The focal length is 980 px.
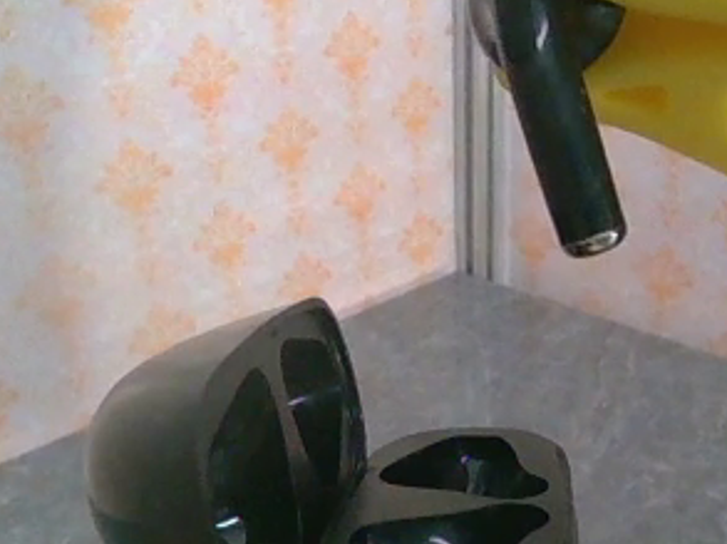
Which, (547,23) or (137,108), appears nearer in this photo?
(547,23)

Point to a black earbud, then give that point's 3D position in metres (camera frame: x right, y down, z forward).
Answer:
(559, 130), at (0.017, -0.012, 0.084)

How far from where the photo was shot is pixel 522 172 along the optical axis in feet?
3.011

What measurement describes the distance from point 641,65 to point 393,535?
4.8cm

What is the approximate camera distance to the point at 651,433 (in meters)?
0.655

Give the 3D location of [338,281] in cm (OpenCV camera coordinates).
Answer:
(-2.0, 1.0, 87.3)

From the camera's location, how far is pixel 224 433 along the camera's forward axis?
7.2cm

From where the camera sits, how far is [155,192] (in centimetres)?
72.8

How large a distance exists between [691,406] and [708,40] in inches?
25.48

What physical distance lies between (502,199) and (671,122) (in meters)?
0.851

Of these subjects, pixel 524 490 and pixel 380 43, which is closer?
pixel 524 490

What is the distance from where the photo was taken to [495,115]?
913 millimetres

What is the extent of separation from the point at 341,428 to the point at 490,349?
0.706 meters

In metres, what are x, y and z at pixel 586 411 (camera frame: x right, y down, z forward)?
(0.161, 0.100, 0.689)

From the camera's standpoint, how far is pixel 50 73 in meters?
0.658

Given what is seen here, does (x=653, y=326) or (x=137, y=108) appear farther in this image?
(x=653, y=326)

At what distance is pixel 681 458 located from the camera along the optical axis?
0.626 m

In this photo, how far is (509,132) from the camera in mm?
917
